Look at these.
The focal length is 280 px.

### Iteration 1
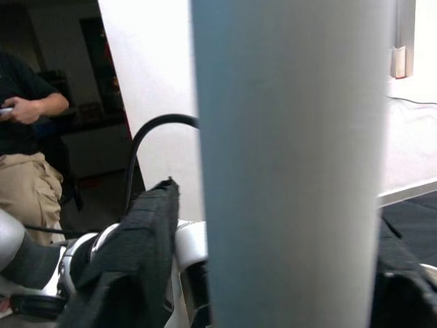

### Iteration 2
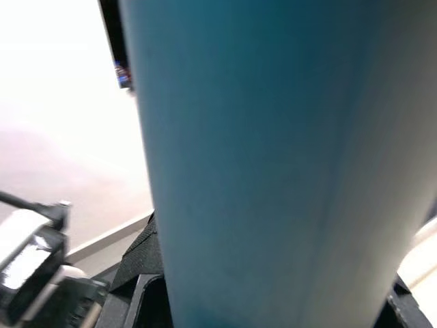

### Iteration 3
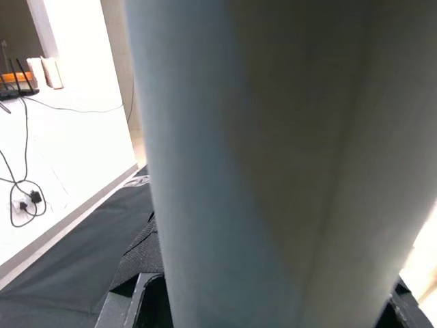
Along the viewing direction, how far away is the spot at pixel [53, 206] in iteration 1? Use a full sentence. Measured from the camera, the spot at pixel [53, 206] in iteration 1 is 1.095 m away.
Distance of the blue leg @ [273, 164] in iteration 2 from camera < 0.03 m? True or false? False
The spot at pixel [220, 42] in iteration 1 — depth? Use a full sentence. The camera sees the spot at pixel [220, 42] in iteration 1 at a depth of 0.056 m.
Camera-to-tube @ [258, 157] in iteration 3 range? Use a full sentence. The tube @ [258, 157] in iteration 3 sits 0.045 m from the camera.
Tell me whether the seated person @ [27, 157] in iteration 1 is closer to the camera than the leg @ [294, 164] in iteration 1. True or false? False
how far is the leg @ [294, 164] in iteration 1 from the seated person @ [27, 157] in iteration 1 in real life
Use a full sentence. The estimated distance from the leg @ [294, 164] in iteration 1 to the seated person @ [27, 157] in iteration 1 is 1.317 m.
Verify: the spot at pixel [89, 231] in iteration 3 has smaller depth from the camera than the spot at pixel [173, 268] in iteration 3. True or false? False
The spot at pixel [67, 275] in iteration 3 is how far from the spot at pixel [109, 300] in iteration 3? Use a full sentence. The Euclidean distance from the spot at pixel [109, 300] in iteration 3 to the spot at pixel [67, 275] in iteration 3 measures 0.376 m.
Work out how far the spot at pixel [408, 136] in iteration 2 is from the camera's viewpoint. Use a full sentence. The distance from the camera to the spot at pixel [408, 136] in iteration 2 comes out to 0.045 m.
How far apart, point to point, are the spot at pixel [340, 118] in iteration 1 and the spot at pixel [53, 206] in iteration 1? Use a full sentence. Between the spot at pixel [340, 118] in iteration 1 and the spot at pixel [53, 206] in iteration 1, the distance is 1.261 m.
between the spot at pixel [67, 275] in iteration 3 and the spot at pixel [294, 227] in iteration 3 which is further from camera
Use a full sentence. For the spot at pixel [67, 275] in iteration 3 versus the spot at pixel [294, 227] in iteration 3, the deeper object is the spot at pixel [67, 275] in iteration 3.
